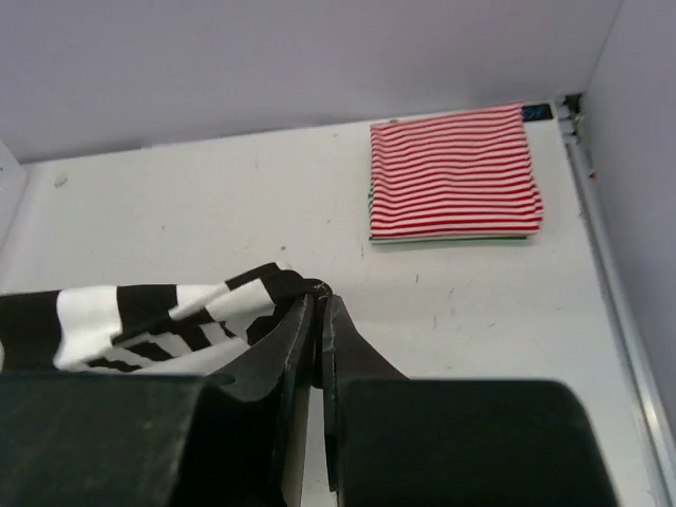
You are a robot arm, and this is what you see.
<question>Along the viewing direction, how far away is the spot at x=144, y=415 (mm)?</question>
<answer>34 mm</answer>
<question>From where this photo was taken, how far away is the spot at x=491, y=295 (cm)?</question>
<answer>49.1 cm</answer>
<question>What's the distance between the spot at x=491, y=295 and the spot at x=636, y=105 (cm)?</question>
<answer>26.8 cm</answer>
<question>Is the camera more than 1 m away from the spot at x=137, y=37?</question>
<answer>no</answer>
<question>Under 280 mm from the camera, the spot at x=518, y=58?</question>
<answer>no</answer>
